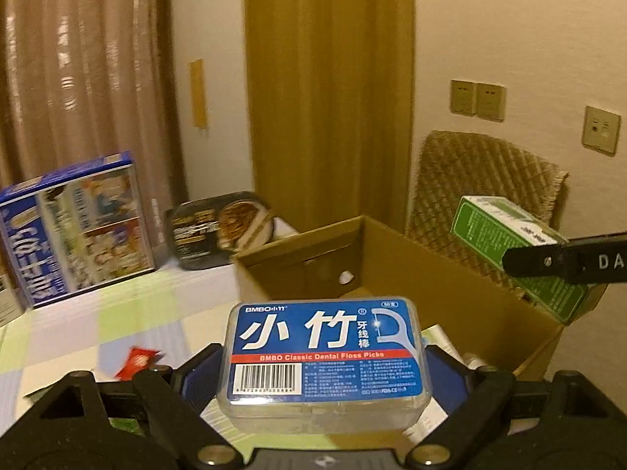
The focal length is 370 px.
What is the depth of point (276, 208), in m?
0.875
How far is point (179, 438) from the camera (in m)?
0.064
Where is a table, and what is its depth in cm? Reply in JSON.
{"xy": [85, 321], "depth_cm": 51.7}
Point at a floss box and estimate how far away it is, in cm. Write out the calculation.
Position in the image: (324, 353)
Endpoints: (221, 368), (428, 363)
Span in the image = √((428 - 221)² + (368 - 363)²) = 207 px
True span ≈ 7.6 cm
Distance from the camera = focal length × true span / span in the image = 370 × 7.6 / 207 = 13.6 cm
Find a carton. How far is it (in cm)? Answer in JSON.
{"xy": [429, 272], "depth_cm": 45.7}
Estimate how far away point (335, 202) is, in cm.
97.3
